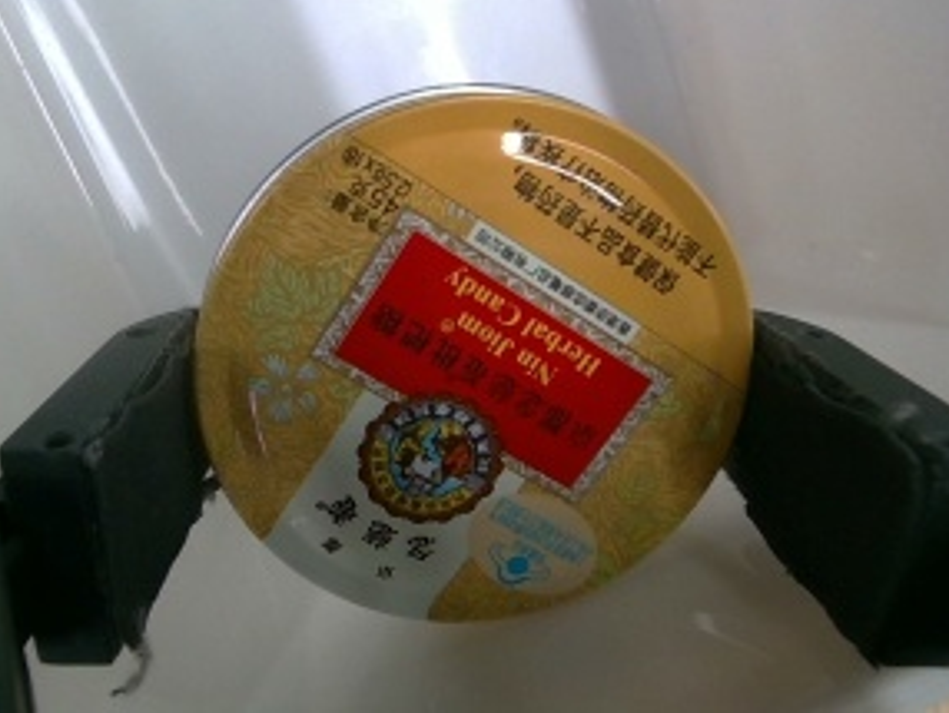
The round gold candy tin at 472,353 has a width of 0.06 m.
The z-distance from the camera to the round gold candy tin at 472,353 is 0.08 m.
